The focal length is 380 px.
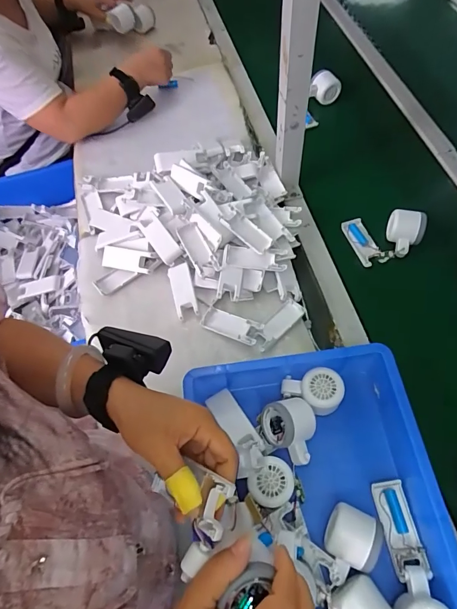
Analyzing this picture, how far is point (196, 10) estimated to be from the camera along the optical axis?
1.125 metres

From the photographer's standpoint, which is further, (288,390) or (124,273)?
(124,273)

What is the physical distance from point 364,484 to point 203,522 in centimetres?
29.7

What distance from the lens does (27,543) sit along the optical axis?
24.2cm

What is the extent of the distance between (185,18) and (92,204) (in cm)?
74.8

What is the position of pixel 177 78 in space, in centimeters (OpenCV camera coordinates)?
(-12.9, -57.7, 96.9)

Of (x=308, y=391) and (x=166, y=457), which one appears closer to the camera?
(x=166, y=457)

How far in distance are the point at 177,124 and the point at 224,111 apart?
11.5 cm

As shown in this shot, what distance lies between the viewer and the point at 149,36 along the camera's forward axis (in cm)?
108.0

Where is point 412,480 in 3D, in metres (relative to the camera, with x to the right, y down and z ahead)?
(0.233, 0.224, 0.482)

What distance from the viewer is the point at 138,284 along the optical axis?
0.671 meters

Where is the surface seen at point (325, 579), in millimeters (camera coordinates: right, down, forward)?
(111, 314, 434)

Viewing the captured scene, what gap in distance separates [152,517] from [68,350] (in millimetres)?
218

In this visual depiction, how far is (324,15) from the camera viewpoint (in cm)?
105.5

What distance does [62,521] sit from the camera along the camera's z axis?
26.6 cm

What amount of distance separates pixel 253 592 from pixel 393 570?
26.5 centimetres

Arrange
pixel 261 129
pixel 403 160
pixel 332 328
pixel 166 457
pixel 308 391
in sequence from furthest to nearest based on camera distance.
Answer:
pixel 261 129
pixel 403 160
pixel 332 328
pixel 308 391
pixel 166 457

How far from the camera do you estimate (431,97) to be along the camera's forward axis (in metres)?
0.969

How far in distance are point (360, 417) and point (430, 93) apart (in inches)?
34.73

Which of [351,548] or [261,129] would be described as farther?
[261,129]

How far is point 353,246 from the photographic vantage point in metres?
0.703

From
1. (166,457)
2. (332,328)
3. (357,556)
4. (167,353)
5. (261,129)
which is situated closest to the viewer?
(166,457)

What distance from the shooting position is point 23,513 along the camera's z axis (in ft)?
0.810
